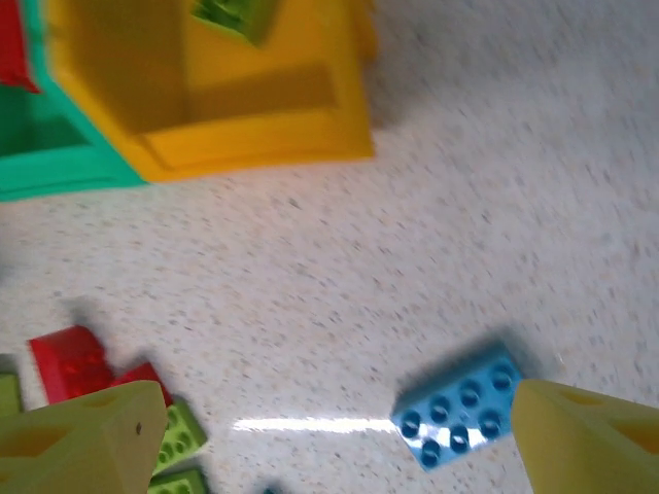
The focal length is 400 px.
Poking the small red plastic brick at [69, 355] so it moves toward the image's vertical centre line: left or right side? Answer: Left.
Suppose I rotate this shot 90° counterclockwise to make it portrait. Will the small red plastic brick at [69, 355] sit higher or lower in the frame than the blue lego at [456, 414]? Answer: Lower.
